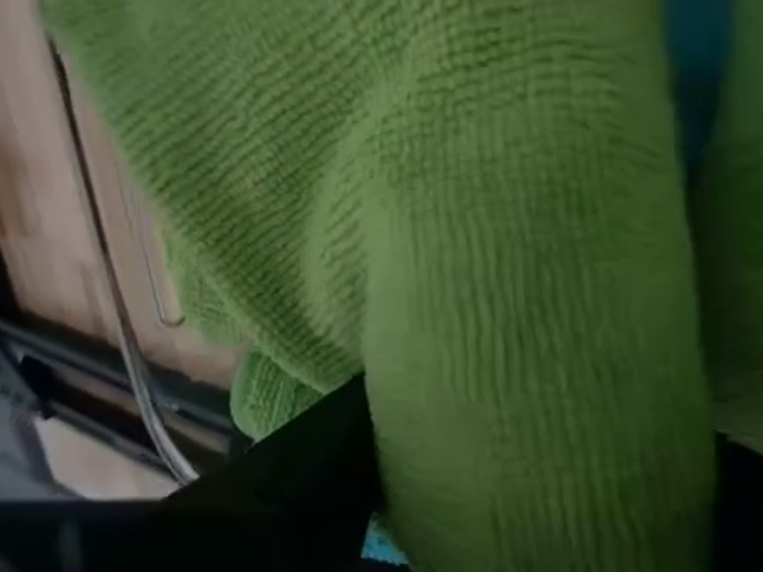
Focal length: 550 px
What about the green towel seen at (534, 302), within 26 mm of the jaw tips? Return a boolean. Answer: False
